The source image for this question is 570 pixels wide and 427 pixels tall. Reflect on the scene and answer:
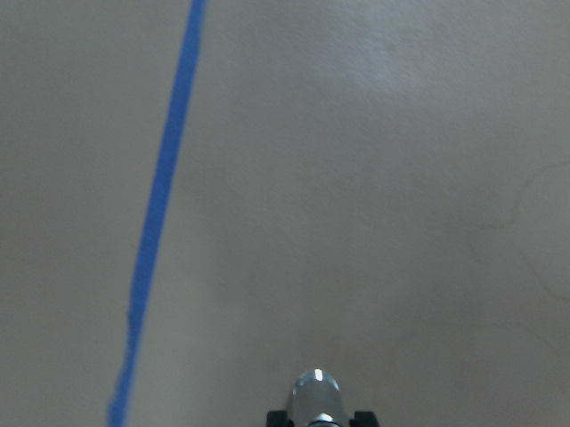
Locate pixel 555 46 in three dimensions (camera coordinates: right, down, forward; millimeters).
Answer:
(134, -82, 203)

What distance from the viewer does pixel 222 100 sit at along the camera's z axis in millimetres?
208

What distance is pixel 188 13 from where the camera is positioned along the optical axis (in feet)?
0.688

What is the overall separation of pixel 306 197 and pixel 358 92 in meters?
0.059

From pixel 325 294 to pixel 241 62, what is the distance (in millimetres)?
124

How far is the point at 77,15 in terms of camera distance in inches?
8.31

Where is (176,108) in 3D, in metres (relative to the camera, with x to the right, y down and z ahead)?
(-0.055, -0.052, 0.208)

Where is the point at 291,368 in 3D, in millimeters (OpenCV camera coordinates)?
(3, 77, 201)

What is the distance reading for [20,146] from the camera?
21.0cm

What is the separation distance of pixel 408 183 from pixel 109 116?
15.4cm

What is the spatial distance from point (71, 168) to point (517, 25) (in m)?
0.236

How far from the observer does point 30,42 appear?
21.1 cm

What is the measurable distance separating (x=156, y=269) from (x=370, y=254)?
10.7 centimetres

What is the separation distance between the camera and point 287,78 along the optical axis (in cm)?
20.7

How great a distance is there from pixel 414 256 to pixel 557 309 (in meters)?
0.074

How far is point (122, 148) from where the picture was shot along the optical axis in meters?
0.208

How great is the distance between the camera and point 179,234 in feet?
0.675

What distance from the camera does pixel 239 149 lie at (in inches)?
8.14
